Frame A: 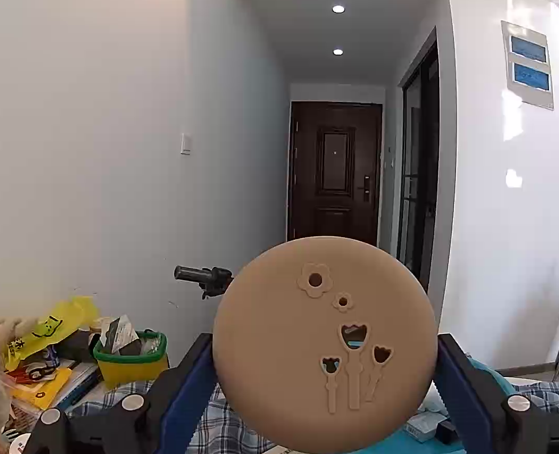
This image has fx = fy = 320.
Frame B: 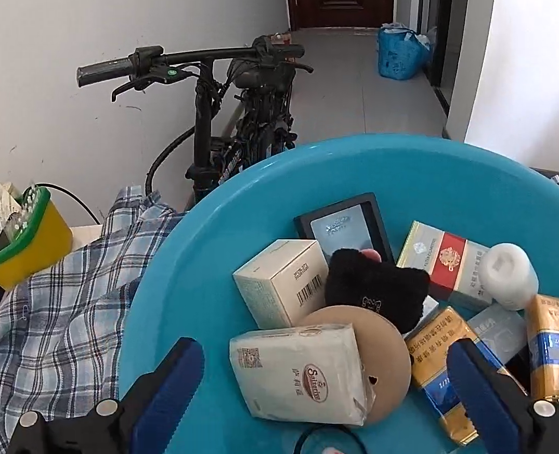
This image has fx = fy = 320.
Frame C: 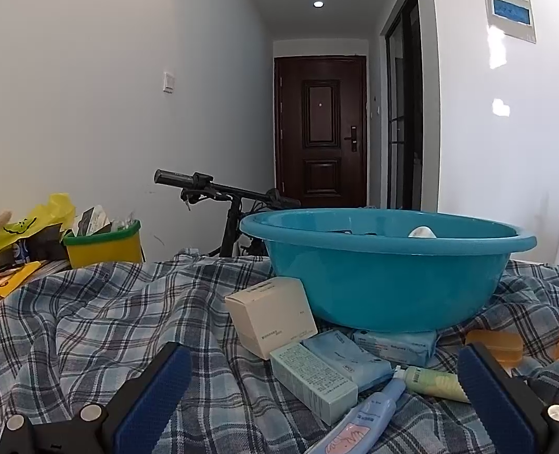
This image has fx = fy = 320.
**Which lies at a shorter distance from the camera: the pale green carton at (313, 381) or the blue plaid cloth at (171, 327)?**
the pale green carton

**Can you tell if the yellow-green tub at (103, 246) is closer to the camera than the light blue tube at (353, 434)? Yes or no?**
no

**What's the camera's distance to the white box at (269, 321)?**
0.270 m

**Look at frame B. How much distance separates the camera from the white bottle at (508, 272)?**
0.170 m

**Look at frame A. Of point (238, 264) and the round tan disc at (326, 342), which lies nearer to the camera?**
the round tan disc at (326, 342)

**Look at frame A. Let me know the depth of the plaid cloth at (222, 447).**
0.359 m

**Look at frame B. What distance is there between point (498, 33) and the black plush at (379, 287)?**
1.320 m

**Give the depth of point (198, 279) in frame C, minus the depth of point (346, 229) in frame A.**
-3.795 m

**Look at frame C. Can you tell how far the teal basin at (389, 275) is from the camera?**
0.238 m

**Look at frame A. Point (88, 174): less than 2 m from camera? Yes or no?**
yes

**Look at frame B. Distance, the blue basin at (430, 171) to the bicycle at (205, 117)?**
0.496 m

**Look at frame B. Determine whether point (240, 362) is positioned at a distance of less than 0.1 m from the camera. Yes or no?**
no

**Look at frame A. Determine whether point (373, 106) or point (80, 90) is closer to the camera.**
point (80, 90)

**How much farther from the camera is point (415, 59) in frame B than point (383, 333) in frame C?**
1.743 m

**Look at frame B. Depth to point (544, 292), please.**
0.201 m

